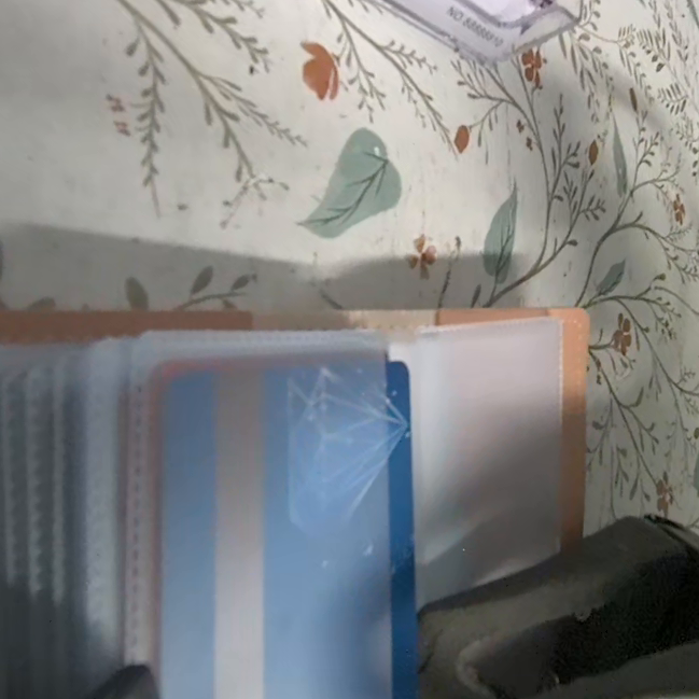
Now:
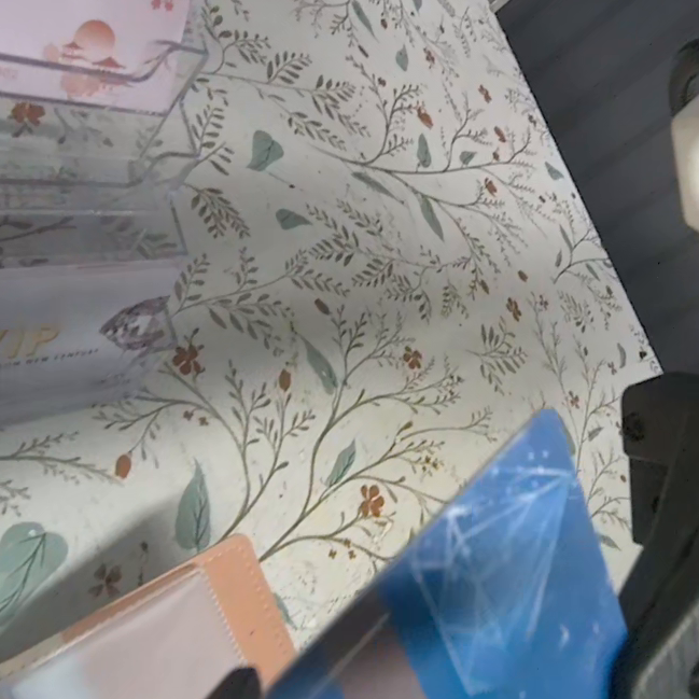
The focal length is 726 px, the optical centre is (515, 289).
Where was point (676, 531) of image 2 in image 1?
moved
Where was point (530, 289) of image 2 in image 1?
out of view
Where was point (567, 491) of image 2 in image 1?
moved
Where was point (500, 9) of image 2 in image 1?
out of view
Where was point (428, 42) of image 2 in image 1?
out of view
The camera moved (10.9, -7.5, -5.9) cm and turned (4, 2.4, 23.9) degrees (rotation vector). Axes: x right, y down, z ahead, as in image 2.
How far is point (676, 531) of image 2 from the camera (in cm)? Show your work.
In image 1: it moved, so can't triangulate
Estimated depth ≈ 14.6 cm
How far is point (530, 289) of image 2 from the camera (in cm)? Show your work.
In image 1: out of view, so can't triangulate
Estimated depth ≈ 56.2 cm
